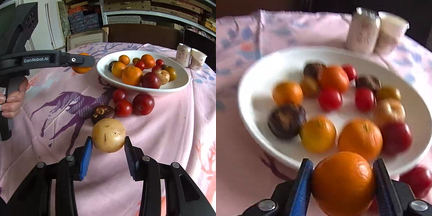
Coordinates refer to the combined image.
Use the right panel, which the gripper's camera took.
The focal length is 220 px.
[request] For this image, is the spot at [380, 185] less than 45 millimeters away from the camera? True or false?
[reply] false
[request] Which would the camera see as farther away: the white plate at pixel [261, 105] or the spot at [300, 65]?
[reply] spot at [300, 65]
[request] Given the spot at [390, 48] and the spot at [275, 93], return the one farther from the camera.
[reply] spot at [390, 48]
